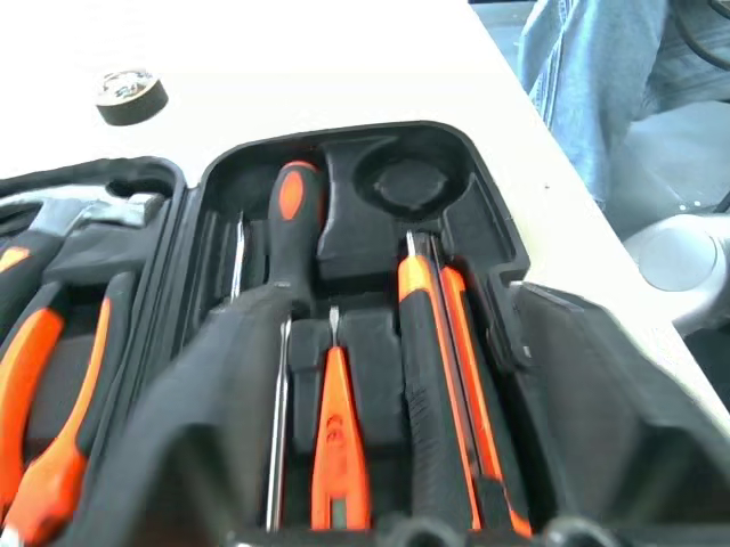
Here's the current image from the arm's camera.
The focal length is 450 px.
Which one's further back, the surface at x=51, y=207 or the surface at x=601, y=27?
The surface at x=601, y=27
What is the direct line distance between the surface at x=238, y=325 and the surface at x=601, y=27? Report lengths in centimeters.
85 cm
Order the surface at x=489, y=341 and the surface at x=238, y=325 by distance to the camera: which is closest?
The surface at x=238, y=325
Please tell me the depth of the surface at x=372, y=333 as seen from the camera. Report lengths in centimeters.
17 cm
the depth at the surface at x=197, y=37? Report lengths in centimeters.
39 cm
How far away does the surface at x=392, y=348 sit from the point where this was shot? Report lengths in centimeters.
17 cm
